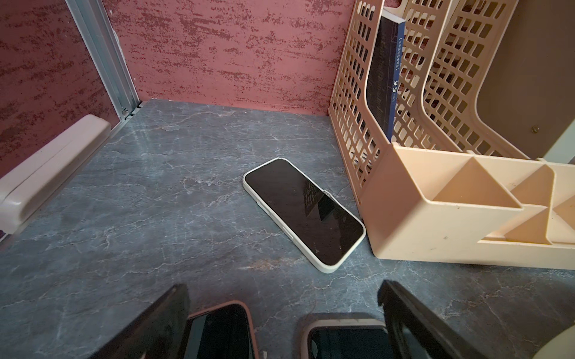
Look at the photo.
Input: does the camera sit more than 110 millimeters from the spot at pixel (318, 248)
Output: yep
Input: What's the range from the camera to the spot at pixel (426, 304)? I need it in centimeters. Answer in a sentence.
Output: The camera sees the spot at pixel (426, 304) at a depth of 18.8 centimeters.
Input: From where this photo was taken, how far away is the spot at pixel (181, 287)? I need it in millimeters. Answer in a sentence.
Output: From the viewpoint of this photo, the spot at pixel (181, 287) is 90 millimeters away.
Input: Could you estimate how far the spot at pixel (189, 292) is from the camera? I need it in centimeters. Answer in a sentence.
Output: Measured from the camera, the spot at pixel (189, 292) is 17.3 centimeters away.
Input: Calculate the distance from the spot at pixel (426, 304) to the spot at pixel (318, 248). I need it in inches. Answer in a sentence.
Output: From the spot at pixel (426, 304) to the spot at pixel (318, 248) it is 4.3 inches.
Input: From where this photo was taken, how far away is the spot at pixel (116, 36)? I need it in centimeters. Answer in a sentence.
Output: The estimated depth of the spot at pixel (116, 36) from the camera is 34.6 centimeters.
